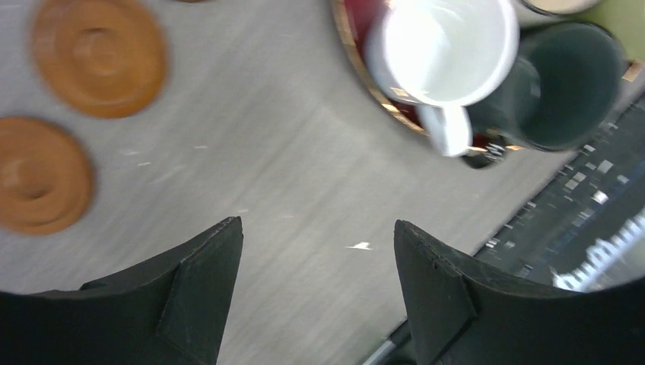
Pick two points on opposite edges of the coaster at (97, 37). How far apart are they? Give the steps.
Actual span ~ 10.6 cm
Opposite edges: (35, 58), (166, 58)
Span in pixels = 166 - 35 = 131 px
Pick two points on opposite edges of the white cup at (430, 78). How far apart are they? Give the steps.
Actual span ~ 9.7 cm
Opposite edges: (373, 78), (504, 78)
Span in pixels = 504 - 373 = 131 px
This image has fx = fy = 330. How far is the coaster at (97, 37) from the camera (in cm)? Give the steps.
Distance = focal length * actual span / span in pixels = 330 * 10.6 / 131 = 26.7 cm
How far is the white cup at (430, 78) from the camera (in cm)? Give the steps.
Distance = focal length * actual span / span in pixels = 330 * 9.7 / 131 = 24.4 cm
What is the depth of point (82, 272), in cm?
32.8
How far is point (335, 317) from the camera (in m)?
0.365
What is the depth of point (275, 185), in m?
0.324
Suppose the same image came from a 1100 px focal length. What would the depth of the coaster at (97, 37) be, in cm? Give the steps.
Distance = focal length * actual span / span in pixels = 1100 * 10.6 / 131 = 89.0 cm
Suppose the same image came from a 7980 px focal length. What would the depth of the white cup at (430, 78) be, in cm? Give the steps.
Distance = focal length * actual span / span in pixels = 7980 * 9.7 / 131 = 590.9 cm
